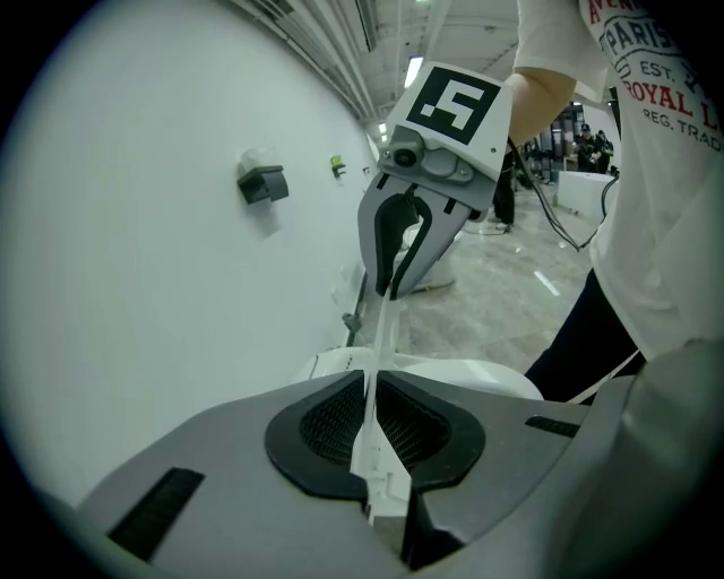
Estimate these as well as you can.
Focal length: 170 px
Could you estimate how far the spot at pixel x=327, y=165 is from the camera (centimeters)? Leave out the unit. 127.3
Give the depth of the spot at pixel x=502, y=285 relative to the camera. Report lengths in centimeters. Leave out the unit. 111.0
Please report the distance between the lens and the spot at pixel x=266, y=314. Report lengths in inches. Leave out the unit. 21.8
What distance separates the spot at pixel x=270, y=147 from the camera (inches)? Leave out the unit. 24.7
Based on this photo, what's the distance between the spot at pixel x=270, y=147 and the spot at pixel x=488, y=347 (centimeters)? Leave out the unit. 154.4
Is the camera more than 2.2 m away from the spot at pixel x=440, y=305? No.
